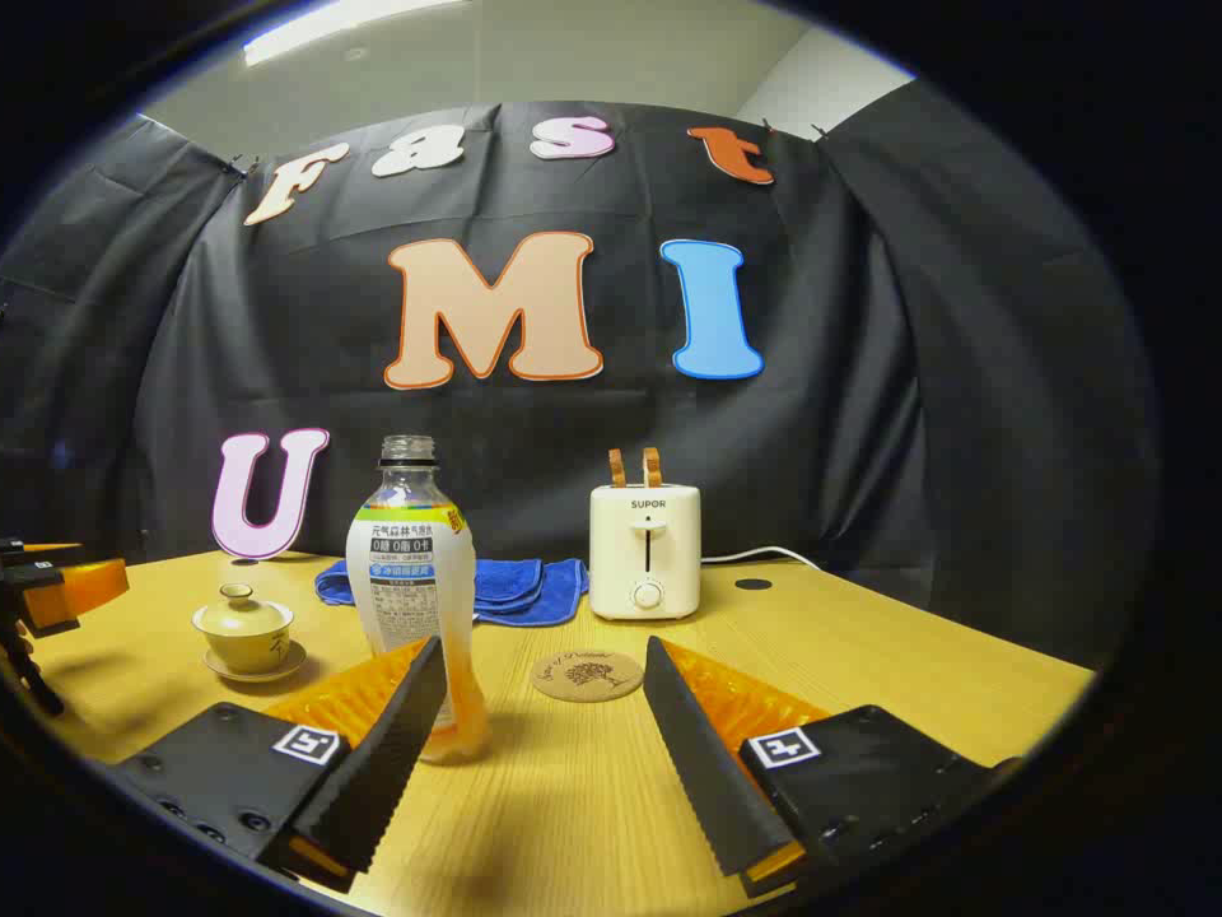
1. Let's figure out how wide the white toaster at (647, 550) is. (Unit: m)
About 0.126 m across.
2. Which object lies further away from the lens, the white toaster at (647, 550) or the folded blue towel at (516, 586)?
Looks like the folded blue towel.
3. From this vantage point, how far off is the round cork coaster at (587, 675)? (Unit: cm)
It's roughly 31.2 cm from the lens.
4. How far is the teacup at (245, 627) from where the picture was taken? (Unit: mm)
Roughly 218 mm.
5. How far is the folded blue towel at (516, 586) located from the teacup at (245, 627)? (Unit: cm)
36.5 cm
